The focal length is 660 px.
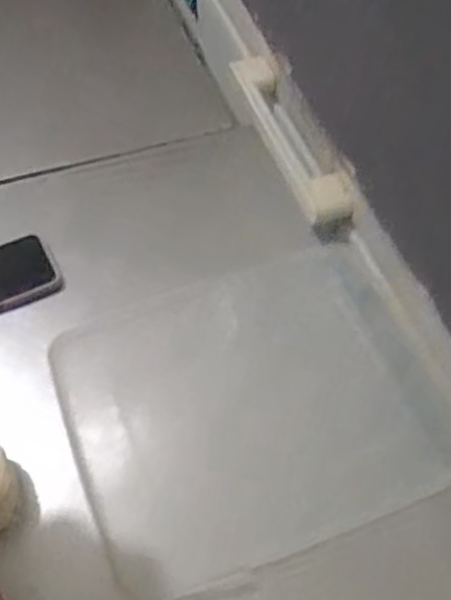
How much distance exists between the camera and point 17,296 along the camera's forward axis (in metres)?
0.68

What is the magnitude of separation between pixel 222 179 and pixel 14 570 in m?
0.51

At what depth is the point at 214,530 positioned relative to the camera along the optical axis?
0.57 m

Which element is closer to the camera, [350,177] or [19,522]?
[19,522]

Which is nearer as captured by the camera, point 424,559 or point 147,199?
point 424,559

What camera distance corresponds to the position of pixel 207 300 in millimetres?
689

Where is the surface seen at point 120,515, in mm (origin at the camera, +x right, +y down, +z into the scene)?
(-94, 193, 576)

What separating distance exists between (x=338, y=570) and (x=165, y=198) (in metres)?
0.49

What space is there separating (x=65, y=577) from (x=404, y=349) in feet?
1.24

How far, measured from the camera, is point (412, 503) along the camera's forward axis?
58.5cm

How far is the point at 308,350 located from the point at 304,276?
8.9 centimetres

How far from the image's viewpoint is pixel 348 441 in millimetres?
621

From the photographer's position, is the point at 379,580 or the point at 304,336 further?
the point at 304,336

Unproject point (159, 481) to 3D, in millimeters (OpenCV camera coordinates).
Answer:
(-61, 168, 599)

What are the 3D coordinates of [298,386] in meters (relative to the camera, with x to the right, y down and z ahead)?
(0.071, 0.085, 0.646)

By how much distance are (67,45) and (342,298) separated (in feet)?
1.86

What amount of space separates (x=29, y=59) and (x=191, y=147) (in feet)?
0.99

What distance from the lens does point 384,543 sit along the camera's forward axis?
0.57m

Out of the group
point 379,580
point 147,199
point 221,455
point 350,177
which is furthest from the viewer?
point 147,199

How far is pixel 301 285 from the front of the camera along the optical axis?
702 millimetres

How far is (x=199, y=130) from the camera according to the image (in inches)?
34.40

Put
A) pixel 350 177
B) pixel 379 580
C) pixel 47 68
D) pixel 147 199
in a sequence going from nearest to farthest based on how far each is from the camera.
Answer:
pixel 379 580
pixel 350 177
pixel 147 199
pixel 47 68

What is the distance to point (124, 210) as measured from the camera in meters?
0.82
